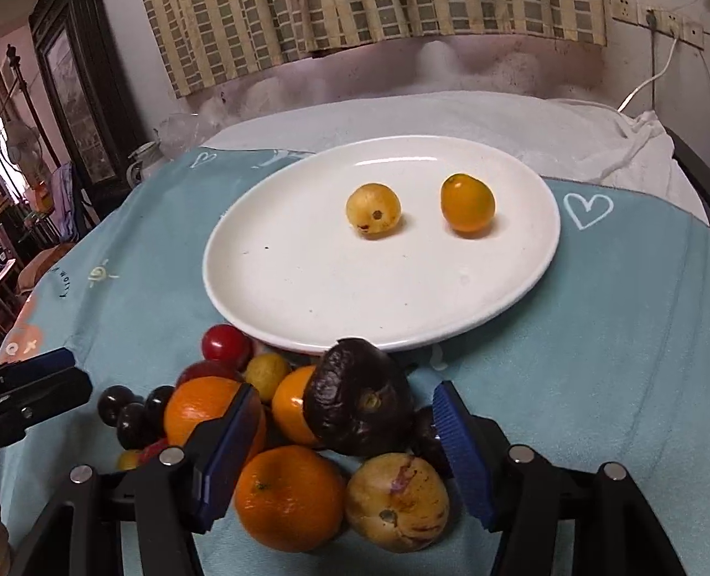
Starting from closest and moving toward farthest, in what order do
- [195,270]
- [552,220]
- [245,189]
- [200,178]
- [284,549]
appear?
[284,549]
[552,220]
[195,270]
[245,189]
[200,178]

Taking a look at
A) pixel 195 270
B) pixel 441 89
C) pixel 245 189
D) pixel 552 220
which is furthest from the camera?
pixel 441 89

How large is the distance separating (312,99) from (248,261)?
99.7cm

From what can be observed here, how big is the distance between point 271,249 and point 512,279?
0.598 feet

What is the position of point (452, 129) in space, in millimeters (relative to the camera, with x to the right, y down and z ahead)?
(124, -201, 385)

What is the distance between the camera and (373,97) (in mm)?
967

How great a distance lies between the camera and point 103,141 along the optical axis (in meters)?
1.139

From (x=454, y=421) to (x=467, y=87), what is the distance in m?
1.028

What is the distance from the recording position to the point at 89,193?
1.451m

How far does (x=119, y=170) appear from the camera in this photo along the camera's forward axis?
123.0 cm

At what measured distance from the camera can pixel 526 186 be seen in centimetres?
22.2

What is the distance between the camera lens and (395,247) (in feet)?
0.777

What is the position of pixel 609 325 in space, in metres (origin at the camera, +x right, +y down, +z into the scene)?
(0.135, 0.018, 0.143)

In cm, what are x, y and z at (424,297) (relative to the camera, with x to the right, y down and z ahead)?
(4.1, 0.5, 19.6)

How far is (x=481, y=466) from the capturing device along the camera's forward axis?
0.070 meters

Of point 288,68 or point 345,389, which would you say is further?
point 288,68

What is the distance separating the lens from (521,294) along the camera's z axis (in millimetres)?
148

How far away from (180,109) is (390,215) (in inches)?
56.56

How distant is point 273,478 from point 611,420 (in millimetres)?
144

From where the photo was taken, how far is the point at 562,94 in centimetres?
73.3

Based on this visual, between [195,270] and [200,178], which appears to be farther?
[200,178]

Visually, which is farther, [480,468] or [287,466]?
[287,466]

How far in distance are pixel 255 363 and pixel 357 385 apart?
68 millimetres
